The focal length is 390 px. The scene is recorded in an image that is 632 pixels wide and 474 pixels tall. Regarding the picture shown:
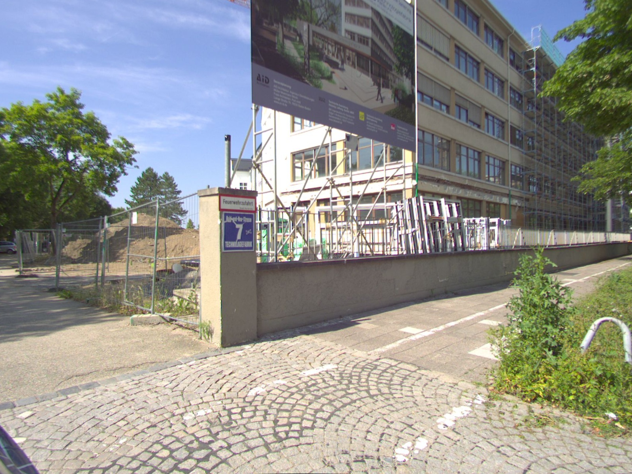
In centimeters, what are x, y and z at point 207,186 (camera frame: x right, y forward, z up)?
(-136, 493, 62)

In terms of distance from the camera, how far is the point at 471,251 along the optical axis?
1073cm

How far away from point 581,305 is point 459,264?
6.17 metres

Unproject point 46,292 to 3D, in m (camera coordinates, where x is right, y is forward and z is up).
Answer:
(-7.90, 11.37, -1.58)

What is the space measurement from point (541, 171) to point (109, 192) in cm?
4560

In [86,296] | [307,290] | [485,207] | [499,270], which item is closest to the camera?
[307,290]

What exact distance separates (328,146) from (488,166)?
31985mm

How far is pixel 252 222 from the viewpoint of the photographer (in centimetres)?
515

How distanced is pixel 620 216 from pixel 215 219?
83.7 m

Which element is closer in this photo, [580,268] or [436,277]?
[436,277]

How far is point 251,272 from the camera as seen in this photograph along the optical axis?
16.9 feet

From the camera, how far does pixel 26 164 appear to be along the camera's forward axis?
26111mm

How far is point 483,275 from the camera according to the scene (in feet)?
36.2

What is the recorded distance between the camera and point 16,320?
22.3 feet

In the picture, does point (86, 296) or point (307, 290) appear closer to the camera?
point (307, 290)

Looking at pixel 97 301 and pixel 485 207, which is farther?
pixel 485 207

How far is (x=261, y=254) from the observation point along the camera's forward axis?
18.2 ft

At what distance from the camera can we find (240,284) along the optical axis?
197 inches

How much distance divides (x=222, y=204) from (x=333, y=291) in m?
2.54

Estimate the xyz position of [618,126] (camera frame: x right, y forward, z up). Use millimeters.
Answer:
(8662, 11529, 3087)

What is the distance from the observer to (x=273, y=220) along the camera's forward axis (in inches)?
245

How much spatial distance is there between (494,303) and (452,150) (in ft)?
79.6

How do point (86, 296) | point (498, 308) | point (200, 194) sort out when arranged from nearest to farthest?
point (200, 194)
point (498, 308)
point (86, 296)
